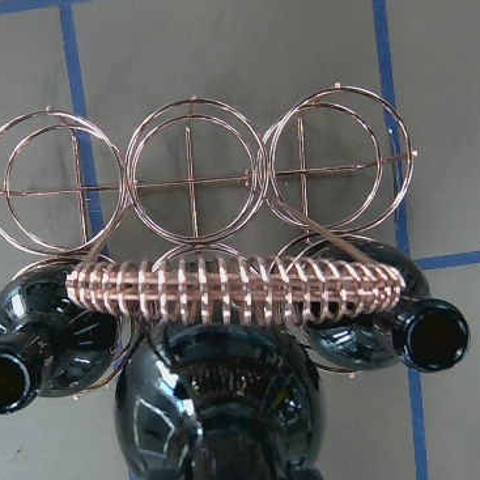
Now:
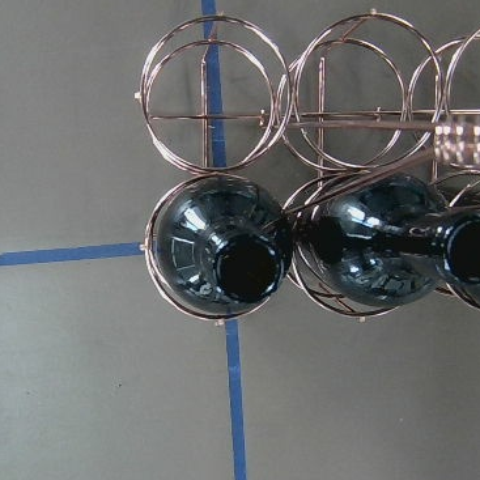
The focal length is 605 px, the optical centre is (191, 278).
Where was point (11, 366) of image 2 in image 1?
out of view
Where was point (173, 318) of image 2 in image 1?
hidden
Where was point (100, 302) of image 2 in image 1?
out of view
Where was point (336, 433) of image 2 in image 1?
out of view
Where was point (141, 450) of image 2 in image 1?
out of view
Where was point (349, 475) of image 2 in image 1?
out of view
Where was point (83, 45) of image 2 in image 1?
out of view
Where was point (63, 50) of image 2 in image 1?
out of view
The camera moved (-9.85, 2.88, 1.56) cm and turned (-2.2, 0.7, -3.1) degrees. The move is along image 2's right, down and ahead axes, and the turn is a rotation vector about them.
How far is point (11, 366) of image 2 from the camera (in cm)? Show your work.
In image 1: out of view, so can't triangulate
Depth ≈ 48.4 cm
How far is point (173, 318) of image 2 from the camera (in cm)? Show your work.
In image 1: hidden, so can't triangulate
Depth ≈ 48.0 cm
